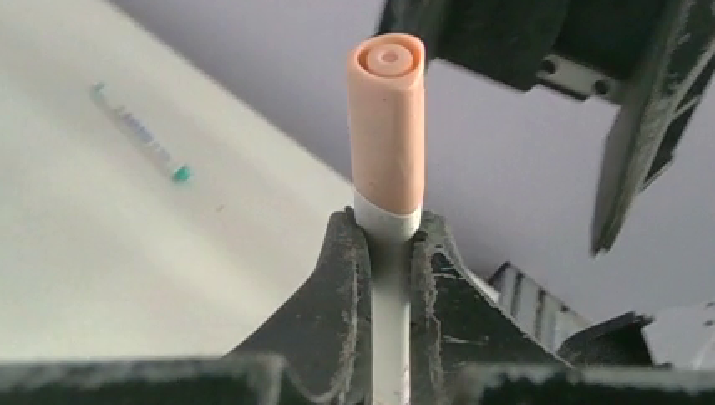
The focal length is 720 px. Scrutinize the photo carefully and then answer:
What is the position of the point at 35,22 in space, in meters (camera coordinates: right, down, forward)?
(-0.274, -0.154, 0.618)

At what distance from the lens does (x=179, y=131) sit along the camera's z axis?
0.62 m

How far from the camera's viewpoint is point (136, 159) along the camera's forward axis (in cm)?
55.4

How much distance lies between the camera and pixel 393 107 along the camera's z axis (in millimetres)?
105

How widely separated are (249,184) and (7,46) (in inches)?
8.55

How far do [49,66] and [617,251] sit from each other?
0.56 m

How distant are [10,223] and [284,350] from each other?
0.41 metres

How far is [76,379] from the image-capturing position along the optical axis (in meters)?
0.04

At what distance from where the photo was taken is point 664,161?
19.8cm

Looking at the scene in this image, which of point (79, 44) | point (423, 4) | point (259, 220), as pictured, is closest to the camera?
point (423, 4)

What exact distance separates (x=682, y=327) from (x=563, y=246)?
337 millimetres

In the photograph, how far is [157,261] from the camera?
1.596 ft

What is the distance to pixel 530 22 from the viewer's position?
23.9cm

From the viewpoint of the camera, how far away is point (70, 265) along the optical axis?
0.44 meters

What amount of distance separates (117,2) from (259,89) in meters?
0.18

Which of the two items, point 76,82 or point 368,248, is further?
point 76,82

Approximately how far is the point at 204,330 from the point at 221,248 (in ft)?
0.27

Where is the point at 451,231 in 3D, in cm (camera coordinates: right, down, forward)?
(10.3, 3.0, 77.4)

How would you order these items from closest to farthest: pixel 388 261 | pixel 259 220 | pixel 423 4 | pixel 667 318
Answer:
pixel 388 261 → pixel 423 4 → pixel 667 318 → pixel 259 220

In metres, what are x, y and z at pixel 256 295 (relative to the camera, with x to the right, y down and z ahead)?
(-0.070, 0.064, 0.516)

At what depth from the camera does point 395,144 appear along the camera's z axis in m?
0.11

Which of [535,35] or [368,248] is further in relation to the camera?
[535,35]

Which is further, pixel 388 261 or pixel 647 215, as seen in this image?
pixel 647 215
